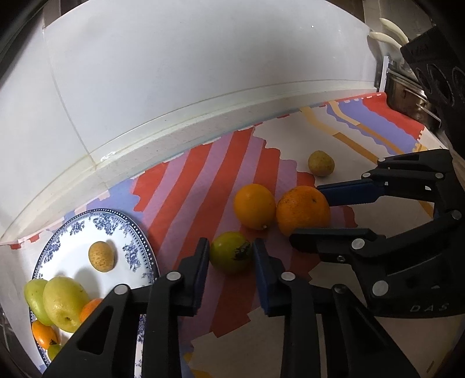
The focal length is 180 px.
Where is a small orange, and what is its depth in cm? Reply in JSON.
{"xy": [254, 202], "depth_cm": 13.1}
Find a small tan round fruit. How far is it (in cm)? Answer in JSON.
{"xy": [100, 253], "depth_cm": 11.9}
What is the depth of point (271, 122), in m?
0.244
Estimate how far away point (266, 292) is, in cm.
7.3
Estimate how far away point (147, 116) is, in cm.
18.0
